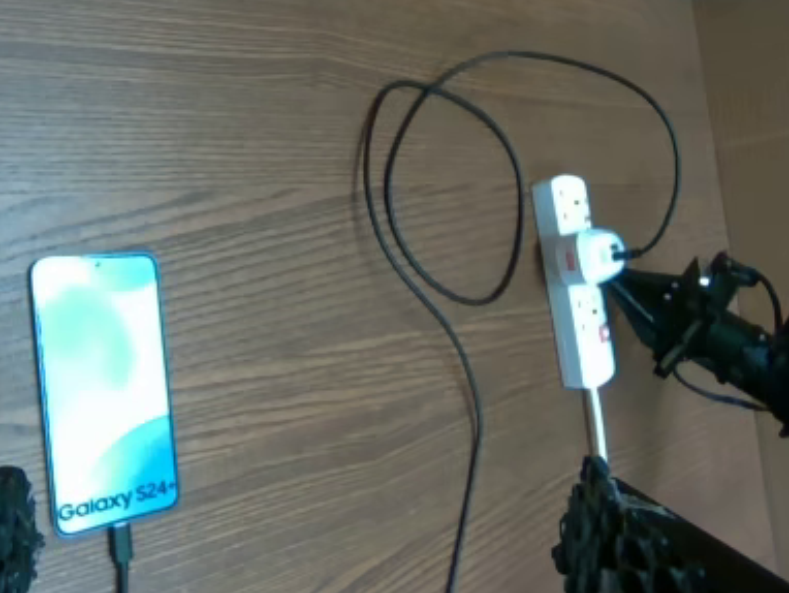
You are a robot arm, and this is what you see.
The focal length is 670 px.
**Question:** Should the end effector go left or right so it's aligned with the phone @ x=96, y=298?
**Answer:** left

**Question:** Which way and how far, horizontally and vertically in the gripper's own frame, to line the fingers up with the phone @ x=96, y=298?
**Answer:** 12.8 cm to the left / 11.9 cm down

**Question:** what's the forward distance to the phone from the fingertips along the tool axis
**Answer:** 27.8 cm

